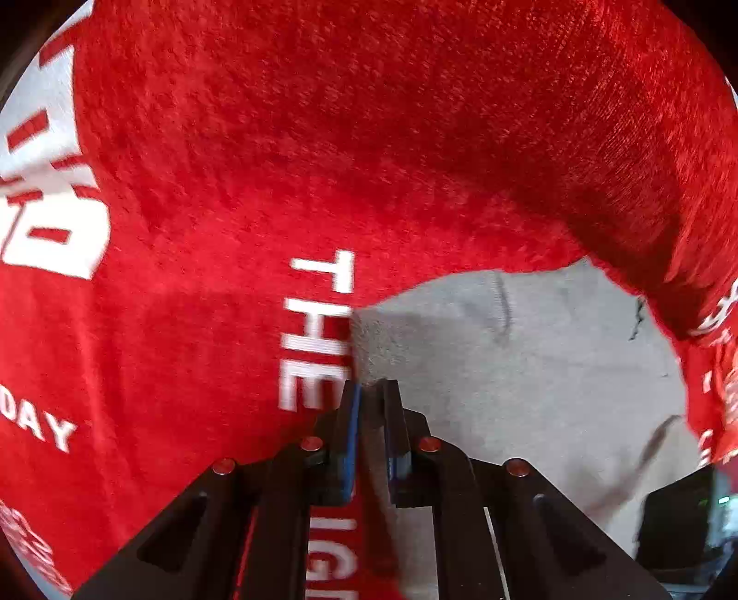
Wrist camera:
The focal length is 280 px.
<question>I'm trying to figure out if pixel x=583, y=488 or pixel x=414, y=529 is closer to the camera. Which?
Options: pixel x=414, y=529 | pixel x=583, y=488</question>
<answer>pixel x=414, y=529</answer>
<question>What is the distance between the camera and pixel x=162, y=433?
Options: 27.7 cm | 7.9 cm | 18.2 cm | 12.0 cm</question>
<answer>12.0 cm</answer>
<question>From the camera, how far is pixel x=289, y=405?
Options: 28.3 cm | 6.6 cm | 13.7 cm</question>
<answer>13.7 cm</answer>
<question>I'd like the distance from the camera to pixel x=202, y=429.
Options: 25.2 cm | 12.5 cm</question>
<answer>12.5 cm</answer>
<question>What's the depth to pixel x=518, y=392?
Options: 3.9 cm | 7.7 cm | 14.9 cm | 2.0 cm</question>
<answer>14.9 cm</answer>
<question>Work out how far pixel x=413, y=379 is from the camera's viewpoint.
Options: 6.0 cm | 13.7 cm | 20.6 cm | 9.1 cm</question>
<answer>13.7 cm</answer>
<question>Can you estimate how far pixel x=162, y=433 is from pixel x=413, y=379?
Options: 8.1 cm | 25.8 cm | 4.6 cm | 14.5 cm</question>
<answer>14.5 cm</answer>
